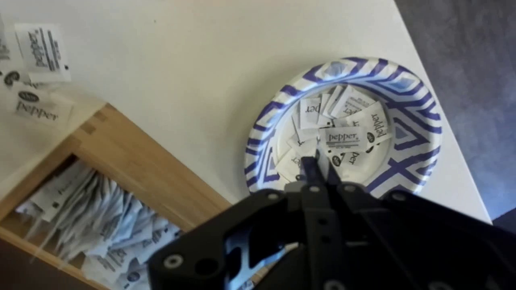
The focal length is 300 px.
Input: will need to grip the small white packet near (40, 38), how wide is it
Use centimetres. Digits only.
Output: 2.7
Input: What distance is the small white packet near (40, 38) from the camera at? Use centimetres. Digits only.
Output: 19.2
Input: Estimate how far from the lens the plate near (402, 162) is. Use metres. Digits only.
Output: 0.243
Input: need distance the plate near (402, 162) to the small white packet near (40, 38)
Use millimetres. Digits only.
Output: 276
